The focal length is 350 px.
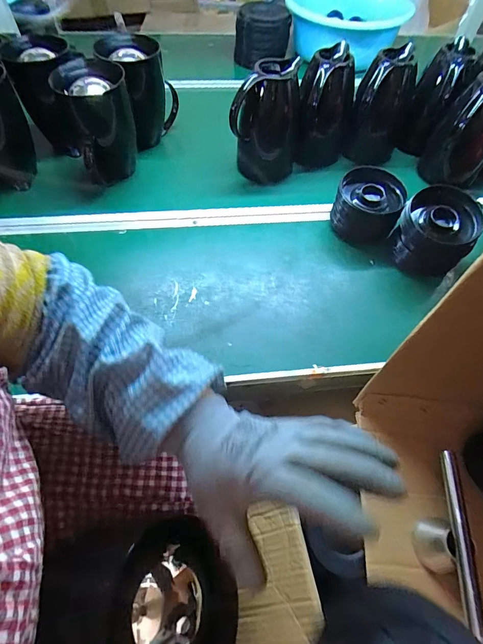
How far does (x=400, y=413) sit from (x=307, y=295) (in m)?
0.238

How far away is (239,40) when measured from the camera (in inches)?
43.99

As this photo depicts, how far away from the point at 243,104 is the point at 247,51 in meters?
0.622

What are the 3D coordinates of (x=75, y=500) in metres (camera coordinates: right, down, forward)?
(-0.159, 0.172, 0.338)

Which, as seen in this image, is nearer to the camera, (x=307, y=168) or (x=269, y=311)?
(x=269, y=311)

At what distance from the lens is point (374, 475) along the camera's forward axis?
22.0cm

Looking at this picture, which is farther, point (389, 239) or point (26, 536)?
point (389, 239)

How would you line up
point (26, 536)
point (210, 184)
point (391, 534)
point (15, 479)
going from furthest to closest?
1. point (210, 184)
2. point (391, 534)
3. point (15, 479)
4. point (26, 536)

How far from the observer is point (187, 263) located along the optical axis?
64.8 cm

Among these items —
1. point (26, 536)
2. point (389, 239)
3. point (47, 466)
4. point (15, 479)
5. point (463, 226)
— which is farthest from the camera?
point (389, 239)

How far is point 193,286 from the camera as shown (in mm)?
620

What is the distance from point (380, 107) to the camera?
0.764 meters

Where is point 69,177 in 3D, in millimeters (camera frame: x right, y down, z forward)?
(-386, -324, 791)

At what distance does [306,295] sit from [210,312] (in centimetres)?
17.0

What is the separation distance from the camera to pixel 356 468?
22.6cm

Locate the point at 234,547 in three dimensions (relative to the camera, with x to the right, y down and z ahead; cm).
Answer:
(-0.5, 15.2, 23.8)

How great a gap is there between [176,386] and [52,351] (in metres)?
0.109

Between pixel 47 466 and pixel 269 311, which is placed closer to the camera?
pixel 47 466

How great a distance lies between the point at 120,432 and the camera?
0.288 m

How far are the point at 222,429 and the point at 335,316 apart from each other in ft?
1.287

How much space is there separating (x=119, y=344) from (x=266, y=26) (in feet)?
4.052

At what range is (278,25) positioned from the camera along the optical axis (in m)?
1.085

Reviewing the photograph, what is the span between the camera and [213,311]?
59.8 centimetres
